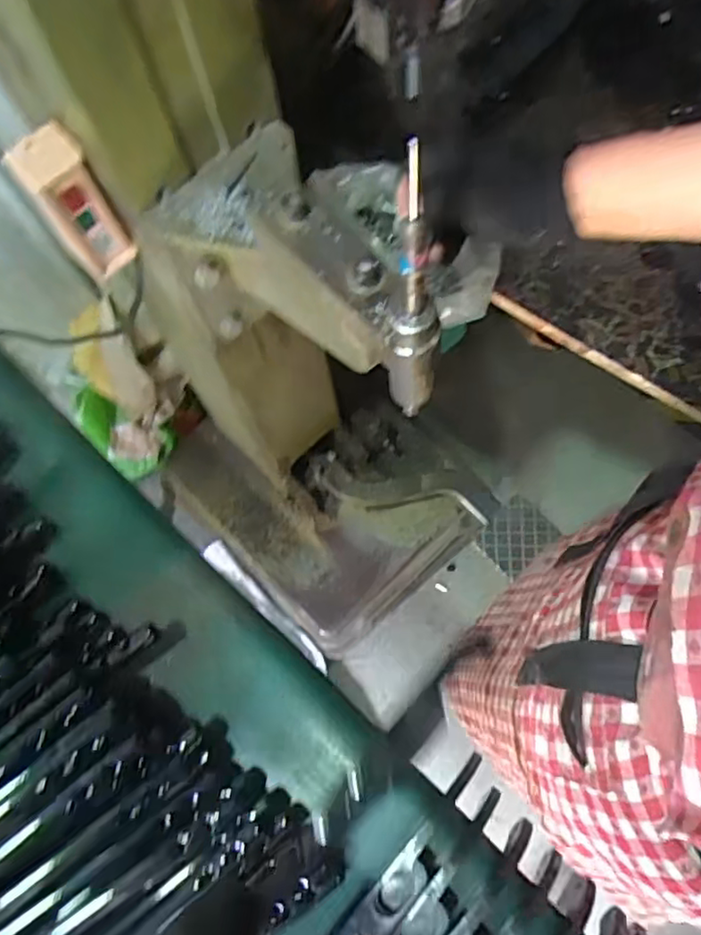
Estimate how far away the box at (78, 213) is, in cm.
52.0
